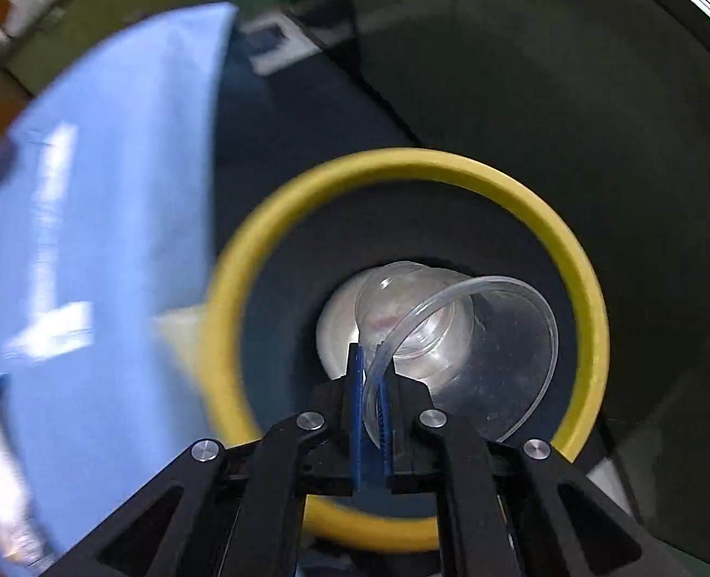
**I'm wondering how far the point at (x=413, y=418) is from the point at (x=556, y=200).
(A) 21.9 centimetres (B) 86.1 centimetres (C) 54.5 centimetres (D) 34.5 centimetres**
C

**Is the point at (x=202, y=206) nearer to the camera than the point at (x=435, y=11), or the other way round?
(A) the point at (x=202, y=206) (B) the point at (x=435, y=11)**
A

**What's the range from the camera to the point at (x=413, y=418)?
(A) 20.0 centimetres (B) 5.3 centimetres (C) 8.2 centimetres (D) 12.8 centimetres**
C

